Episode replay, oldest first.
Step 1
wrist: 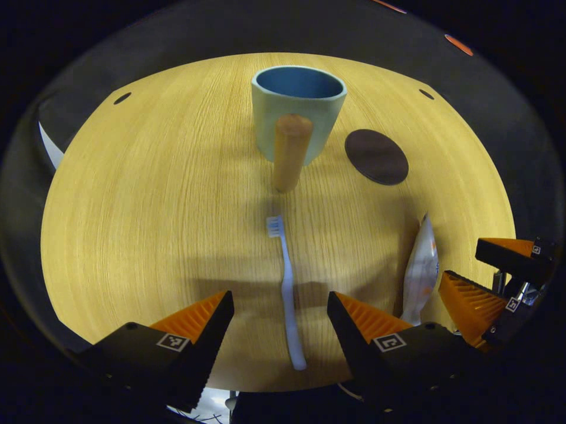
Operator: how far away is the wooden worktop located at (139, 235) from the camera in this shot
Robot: The depth is 145 millimetres.
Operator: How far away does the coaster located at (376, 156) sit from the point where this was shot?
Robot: Roughly 184 millimetres from the viewpoint.
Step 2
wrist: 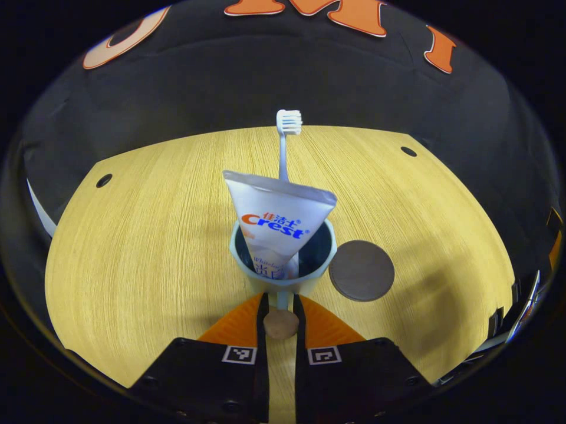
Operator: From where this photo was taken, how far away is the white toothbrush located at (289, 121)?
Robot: About 131 millimetres.
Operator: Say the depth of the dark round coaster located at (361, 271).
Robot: About 217 millimetres.
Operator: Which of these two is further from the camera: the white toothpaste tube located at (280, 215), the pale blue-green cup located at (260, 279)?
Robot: The farther one is the pale blue-green cup.
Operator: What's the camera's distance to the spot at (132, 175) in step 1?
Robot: Close to 162 millimetres.
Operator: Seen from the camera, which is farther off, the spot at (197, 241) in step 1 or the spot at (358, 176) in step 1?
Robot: That's the spot at (358, 176) in step 1.
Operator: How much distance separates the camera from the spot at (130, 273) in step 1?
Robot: Its depth is about 133 millimetres.
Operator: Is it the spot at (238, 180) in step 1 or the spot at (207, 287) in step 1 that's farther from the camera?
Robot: The spot at (238, 180) in step 1 is further.
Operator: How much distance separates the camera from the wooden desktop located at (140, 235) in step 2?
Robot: The camera is 237 millimetres from the wooden desktop located at (140, 235) in step 2.
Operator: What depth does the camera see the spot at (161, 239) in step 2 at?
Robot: Close to 238 millimetres.
